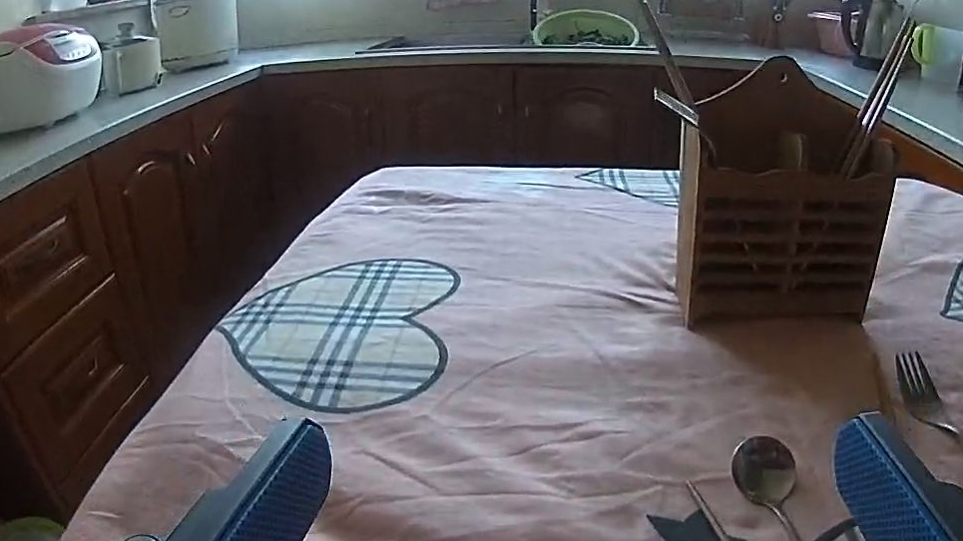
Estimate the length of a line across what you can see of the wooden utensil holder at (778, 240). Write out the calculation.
Physical size: about 19.2 cm
Edges: (773, 57), (781, 318)
Size in pixels = sqrt((781 - 773)^2 + (318 - 57)^2) = 261 px
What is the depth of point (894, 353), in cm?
39.6
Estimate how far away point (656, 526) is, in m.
0.268
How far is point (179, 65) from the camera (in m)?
1.386
